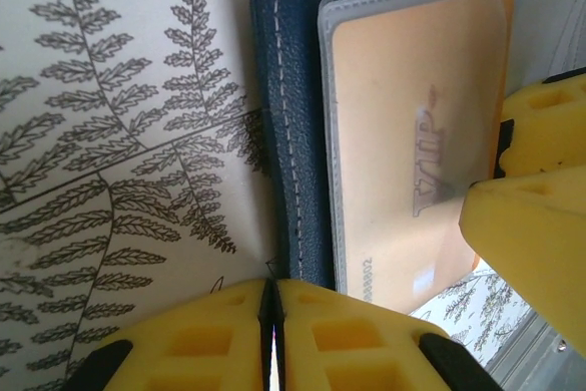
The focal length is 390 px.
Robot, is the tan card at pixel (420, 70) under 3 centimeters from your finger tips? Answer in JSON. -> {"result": false}
